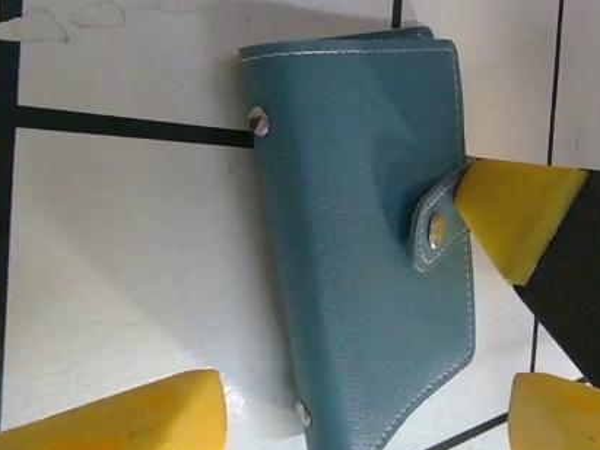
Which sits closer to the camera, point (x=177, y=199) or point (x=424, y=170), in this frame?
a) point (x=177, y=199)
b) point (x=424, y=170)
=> a
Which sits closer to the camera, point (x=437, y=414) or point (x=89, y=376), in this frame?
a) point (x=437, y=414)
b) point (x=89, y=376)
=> b
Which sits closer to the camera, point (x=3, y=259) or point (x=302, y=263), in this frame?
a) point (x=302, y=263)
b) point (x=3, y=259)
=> b
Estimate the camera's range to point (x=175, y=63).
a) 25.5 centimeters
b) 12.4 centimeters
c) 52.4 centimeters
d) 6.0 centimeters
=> b
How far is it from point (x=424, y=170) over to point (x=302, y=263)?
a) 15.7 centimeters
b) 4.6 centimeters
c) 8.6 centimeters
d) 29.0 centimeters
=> b
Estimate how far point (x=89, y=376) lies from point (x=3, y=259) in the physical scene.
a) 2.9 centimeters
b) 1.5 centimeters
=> a
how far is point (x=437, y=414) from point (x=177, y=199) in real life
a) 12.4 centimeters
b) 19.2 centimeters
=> a
